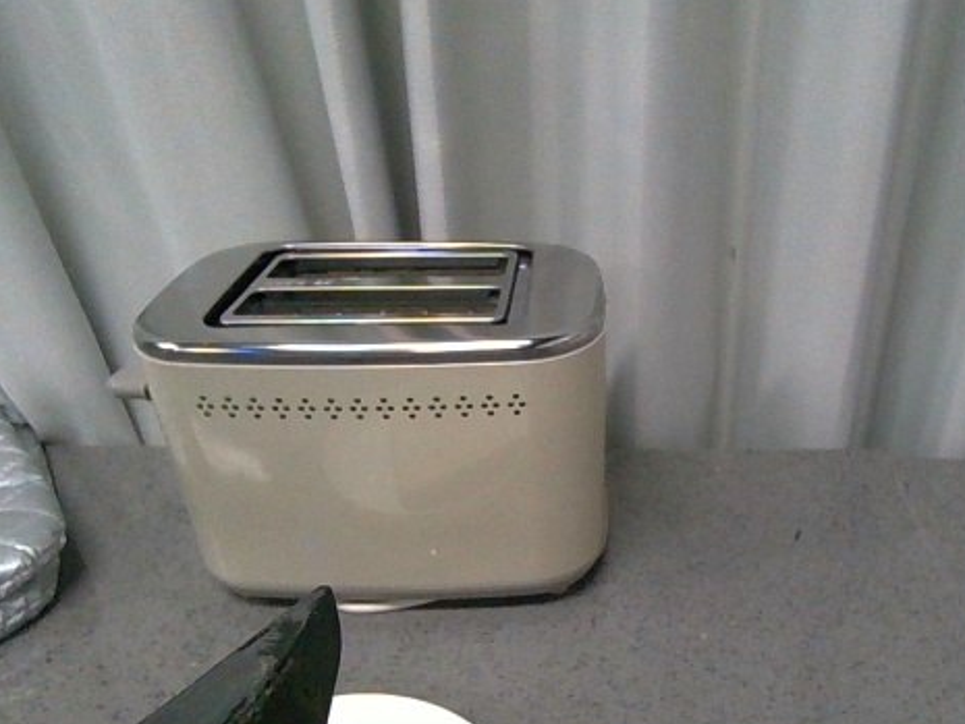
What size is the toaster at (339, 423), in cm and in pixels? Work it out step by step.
Physical span ≈ 23.6 cm
Edges: (163, 426), (605, 420)
Span in pixels = √((605 - 163)² + (426 - 420)²) = 442 px
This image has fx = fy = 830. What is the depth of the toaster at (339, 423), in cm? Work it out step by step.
Distance = focal length · physical span / span in pixels = 830 · 23.6 / 442 = 44.3 cm
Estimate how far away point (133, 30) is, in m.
0.50
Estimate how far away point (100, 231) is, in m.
0.61
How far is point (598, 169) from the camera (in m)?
0.58
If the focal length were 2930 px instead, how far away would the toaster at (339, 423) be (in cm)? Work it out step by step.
Distance = focal length · physical span / span in pixels = 2930 · 23.6 / 442 = 156.4 cm
